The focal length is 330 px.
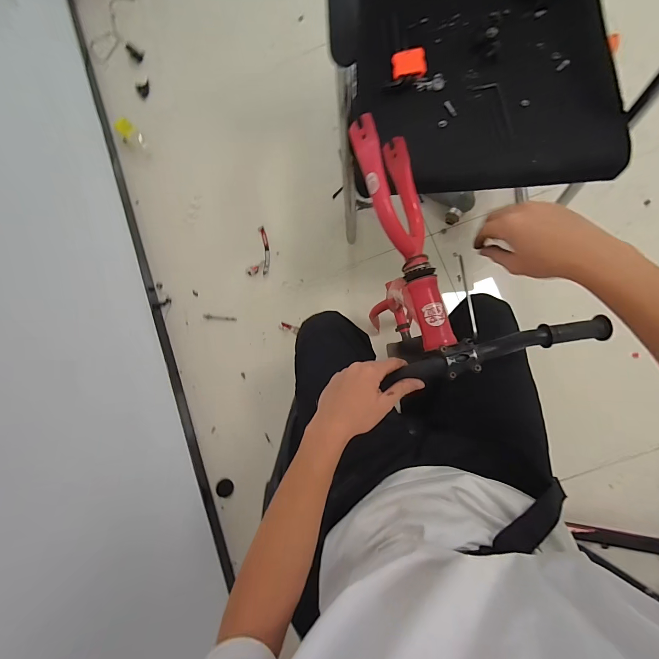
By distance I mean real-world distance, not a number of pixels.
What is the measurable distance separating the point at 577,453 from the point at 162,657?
1.230 metres

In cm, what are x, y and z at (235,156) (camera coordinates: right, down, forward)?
(-34.6, -63.5, 121.9)

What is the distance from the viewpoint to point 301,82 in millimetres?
1174

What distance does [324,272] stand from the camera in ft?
3.542

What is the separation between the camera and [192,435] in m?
1.022

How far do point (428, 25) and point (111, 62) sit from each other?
4.112ft

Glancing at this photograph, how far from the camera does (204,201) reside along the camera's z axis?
1.206 metres

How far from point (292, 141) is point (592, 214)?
101.2cm

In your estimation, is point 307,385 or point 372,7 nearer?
point 307,385

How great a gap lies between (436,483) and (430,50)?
2.503 ft

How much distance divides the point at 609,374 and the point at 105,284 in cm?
143.7

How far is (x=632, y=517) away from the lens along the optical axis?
907 mm

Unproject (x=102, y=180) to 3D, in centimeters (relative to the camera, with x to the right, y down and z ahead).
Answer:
(-74.3, -48.6, 108.7)

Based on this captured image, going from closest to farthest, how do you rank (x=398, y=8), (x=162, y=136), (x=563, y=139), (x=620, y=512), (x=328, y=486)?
(x=328, y=486) → (x=563, y=139) → (x=398, y=8) → (x=620, y=512) → (x=162, y=136)

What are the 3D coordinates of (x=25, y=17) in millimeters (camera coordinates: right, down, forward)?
(-876, -901, 960)

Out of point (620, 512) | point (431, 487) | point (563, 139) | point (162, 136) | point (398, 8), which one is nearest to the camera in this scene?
point (431, 487)

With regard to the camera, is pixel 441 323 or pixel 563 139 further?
pixel 563 139

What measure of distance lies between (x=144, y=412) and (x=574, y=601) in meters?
0.879

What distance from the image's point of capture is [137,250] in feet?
3.659

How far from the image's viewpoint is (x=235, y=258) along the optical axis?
46.38 inches

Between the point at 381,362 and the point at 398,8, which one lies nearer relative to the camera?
the point at 381,362

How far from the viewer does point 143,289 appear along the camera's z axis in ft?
3.475

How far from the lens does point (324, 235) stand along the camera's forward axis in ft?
3.529
